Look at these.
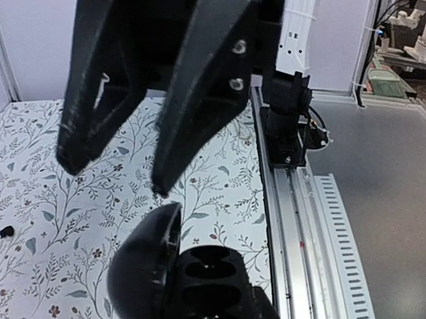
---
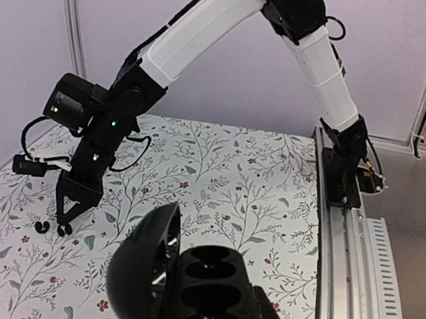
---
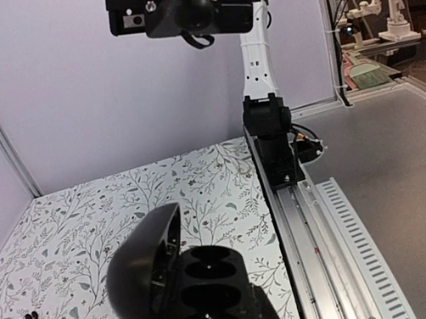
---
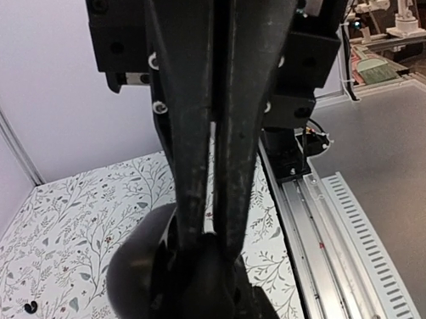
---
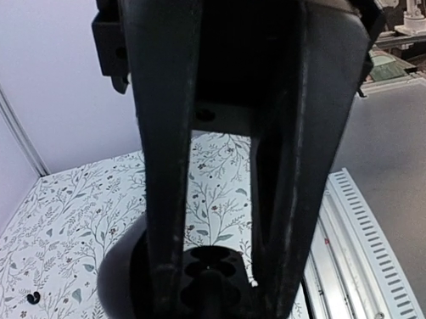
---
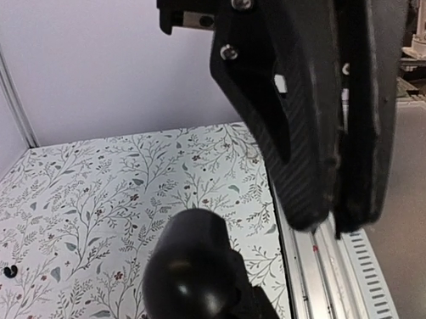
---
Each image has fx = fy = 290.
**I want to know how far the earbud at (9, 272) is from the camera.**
About 15.5 inches.

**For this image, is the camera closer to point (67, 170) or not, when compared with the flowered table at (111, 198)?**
No.

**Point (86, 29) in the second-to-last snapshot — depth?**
About 25.6 inches.

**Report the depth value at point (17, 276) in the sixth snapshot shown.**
About 15.5 inches.

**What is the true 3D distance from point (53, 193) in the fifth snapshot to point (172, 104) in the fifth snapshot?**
About 31.3 inches.

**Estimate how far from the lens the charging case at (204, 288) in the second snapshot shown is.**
About 3.3 inches.

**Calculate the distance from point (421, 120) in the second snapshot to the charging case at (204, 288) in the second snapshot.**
About 31.5 inches.

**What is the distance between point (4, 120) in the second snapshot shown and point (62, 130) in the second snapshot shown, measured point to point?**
About 6.8 inches.

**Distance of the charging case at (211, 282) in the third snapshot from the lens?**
About 3.1 inches.

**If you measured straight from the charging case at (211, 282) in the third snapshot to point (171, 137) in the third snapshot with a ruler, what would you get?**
About 29.2 inches.

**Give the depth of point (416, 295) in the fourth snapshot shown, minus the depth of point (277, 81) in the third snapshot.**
-18.8 inches.

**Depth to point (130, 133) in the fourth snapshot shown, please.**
About 31.6 inches.

